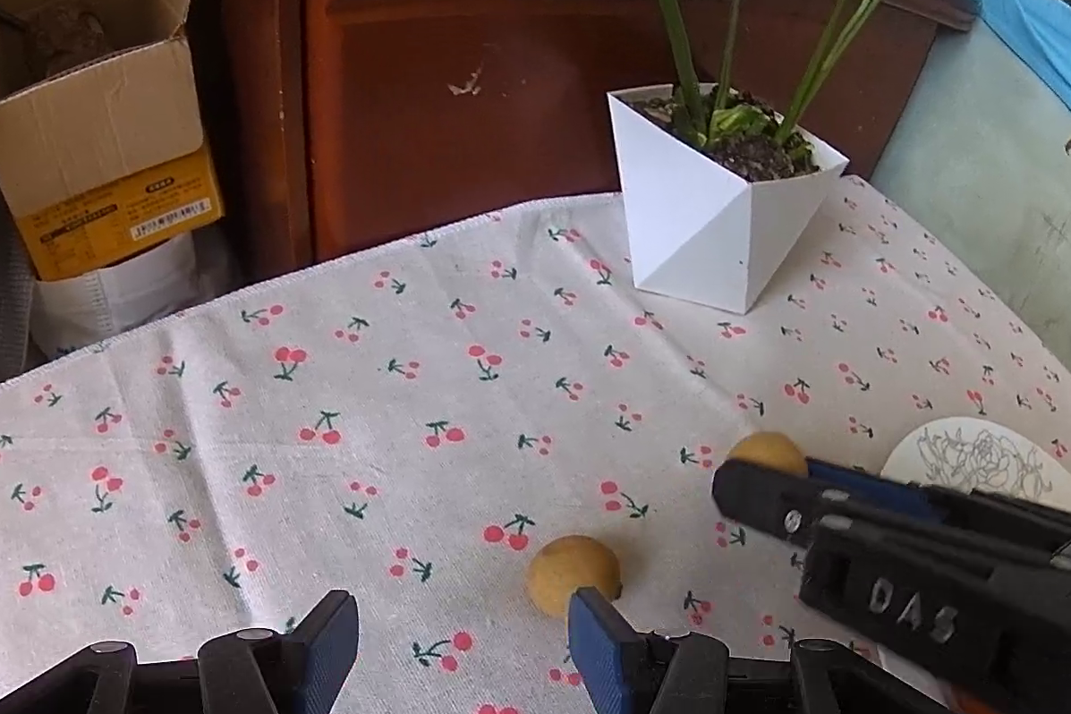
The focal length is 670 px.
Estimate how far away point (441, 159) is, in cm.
27.1
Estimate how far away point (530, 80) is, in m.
0.254
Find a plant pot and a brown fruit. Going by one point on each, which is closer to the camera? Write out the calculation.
Plant pot: pixel (710, 235), depth: about 25.3 cm
Brown fruit: pixel (571, 562), depth: about 18.7 cm
Depths: 18.7 < 25.3
Answer: brown fruit
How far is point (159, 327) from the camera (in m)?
0.253
